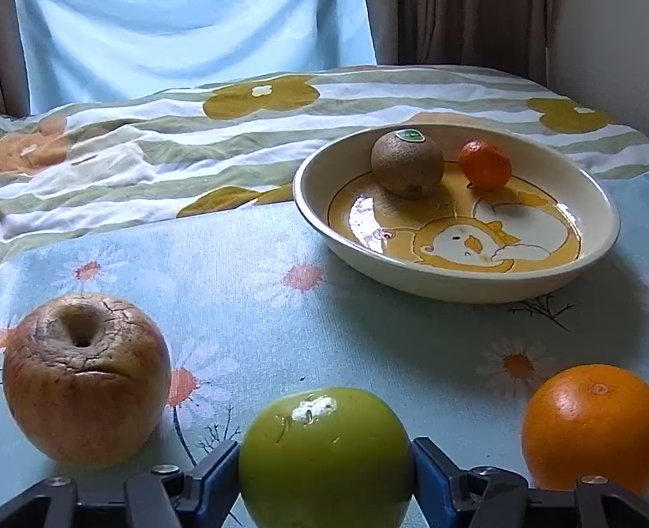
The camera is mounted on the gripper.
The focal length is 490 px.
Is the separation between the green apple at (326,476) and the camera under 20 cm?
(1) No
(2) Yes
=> 2
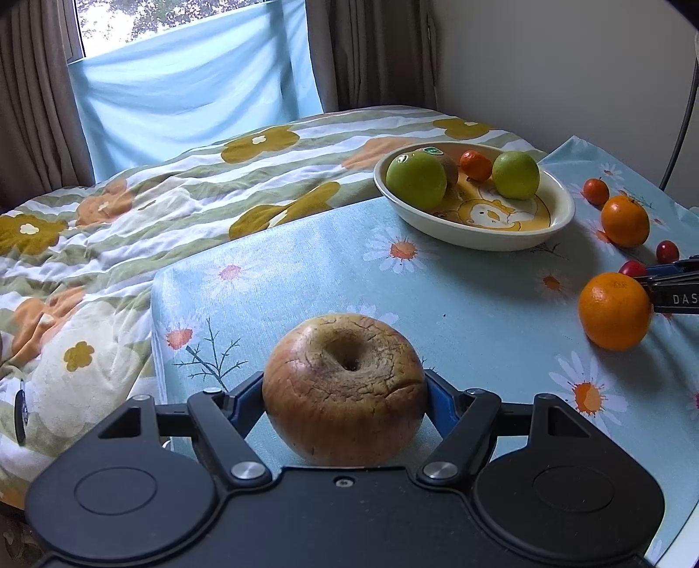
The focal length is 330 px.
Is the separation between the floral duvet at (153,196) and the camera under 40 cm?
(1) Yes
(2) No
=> 2
